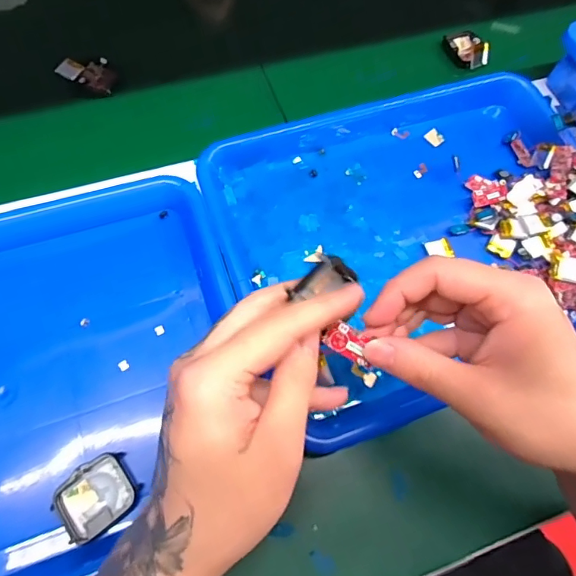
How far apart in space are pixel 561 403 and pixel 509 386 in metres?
0.021

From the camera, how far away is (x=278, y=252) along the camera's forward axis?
0.361 m

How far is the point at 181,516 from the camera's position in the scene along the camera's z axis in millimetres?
194

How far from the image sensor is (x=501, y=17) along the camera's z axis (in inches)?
46.61

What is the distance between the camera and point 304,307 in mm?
205

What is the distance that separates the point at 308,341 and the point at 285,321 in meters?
0.026

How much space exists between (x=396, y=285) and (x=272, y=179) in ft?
0.631

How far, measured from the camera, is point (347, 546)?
32.1cm

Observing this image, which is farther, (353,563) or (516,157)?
(516,157)

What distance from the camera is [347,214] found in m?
0.380

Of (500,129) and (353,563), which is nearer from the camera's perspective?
(353,563)

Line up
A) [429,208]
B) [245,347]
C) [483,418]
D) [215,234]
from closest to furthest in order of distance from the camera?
[245,347]
[483,418]
[215,234]
[429,208]

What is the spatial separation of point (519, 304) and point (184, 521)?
17.0 cm

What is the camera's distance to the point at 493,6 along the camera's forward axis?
3.828ft

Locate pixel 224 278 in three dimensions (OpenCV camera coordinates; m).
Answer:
(-0.047, -0.009, 0.330)

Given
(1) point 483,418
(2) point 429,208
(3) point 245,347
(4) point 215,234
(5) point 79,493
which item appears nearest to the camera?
(3) point 245,347

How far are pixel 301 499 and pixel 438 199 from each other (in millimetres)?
261

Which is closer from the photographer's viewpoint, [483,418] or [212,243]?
[483,418]

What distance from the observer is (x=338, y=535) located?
12.73 inches

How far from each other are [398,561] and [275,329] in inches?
8.77

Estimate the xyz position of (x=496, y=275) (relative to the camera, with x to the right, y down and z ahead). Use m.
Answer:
(0.097, -0.007, 0.219)

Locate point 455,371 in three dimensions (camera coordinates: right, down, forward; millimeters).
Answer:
(78, 37, 224)

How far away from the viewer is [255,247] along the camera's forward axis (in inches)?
14.17
